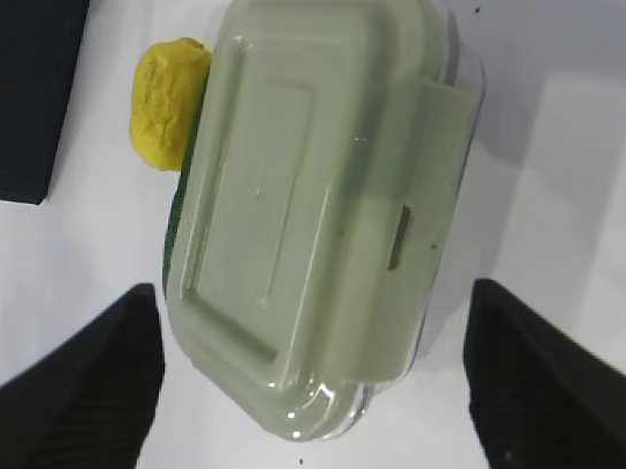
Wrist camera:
- Depth estimate for the spot at pixel x=343, y=231, please. Tell me briefly.
- It's about 16.3 cm away.
- Depth estimate for the spot at pixel x=358, y=339, please. Tell me briefly.
- It's about 16.6 cm away.
- Depth estimate for the spot at pixel x=301, y=448, please. Tell me briefly.
- It's about 25.9 cm away.
- Depth estimate for the spot at pixel x=533, y=24, please. Tell me briefly.
- It's about 17.9 cm away.
- Depth estimate for the spot at pixel x=320, y=166, please. Tell me briefly.
- It's about 16.7 cm away.
